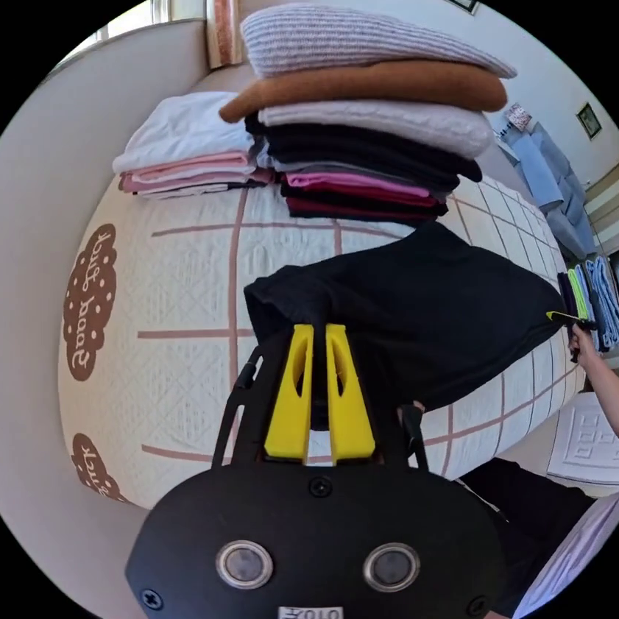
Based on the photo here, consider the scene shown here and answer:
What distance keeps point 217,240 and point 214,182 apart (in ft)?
0.42

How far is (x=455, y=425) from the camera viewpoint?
279mm

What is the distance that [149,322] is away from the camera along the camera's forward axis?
0.28 m

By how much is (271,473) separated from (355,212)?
39.2 cm

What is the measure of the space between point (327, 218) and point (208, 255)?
0.22 m

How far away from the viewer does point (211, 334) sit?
288 mm

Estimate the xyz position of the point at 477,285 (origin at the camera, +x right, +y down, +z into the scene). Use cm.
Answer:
(34.6, -5.8, 34.2)

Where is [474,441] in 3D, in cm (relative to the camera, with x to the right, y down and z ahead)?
(33.3, 25.4, 27.4)

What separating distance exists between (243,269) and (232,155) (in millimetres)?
194

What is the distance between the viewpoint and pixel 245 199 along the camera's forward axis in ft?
1.19

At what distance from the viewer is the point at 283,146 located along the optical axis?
22.0 cm

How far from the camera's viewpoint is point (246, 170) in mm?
302

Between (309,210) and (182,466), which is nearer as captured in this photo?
(182,466)

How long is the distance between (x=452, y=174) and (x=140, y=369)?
58.0cm

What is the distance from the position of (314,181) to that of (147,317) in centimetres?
34.4

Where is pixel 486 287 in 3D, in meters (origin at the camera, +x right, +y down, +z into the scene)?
(0.377, -0.056, 0.343)

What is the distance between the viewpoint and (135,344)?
266 mm

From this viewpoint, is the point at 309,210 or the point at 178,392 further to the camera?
the point at 309,210

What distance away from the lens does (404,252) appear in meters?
0.34

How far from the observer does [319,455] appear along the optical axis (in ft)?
0.81
